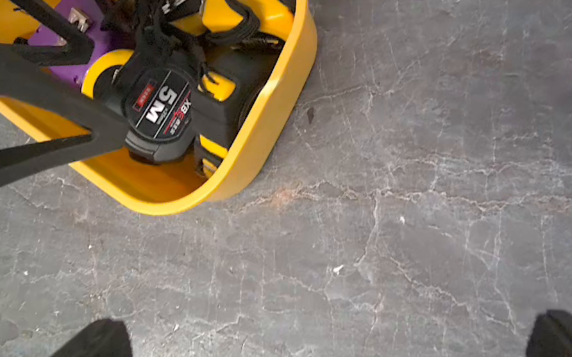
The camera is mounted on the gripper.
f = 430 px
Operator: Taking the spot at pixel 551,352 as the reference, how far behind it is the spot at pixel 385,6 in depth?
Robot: roughly 18.6 centimetres
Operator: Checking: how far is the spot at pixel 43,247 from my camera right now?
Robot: roughly 35.2 centimetres
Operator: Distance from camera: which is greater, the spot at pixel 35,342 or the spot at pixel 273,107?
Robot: the spot at pixel 35,342
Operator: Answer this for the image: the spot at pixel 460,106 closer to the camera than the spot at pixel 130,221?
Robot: yes
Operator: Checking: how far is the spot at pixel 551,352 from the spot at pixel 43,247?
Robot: roughly 35.2 centimetres
